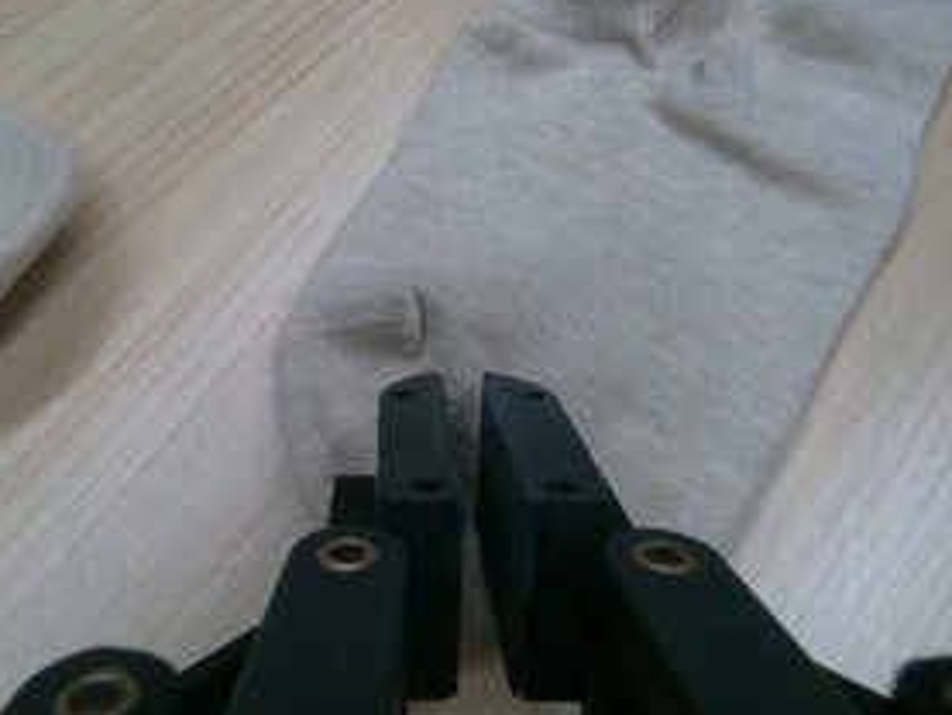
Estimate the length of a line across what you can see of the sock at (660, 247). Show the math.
Actual span: about 9.0 cm
Edge pixels: (353, 218), (873, 268)
Span in pixels = sqrt((873 - 353)^2 + (268 - 218)^2) = 522 px
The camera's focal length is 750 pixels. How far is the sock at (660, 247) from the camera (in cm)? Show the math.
Depth = focal length * actual span / span in pixels = 750 * 9.0 / 522 = 12.9 cm
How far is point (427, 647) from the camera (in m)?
0.077
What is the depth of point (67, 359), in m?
0.128
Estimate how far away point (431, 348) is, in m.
0.107
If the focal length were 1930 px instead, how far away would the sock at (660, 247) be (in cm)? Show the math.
Depth = focal length * actual span / span in pixels = 1930 * 9.0 / 522 = 33.3 cm
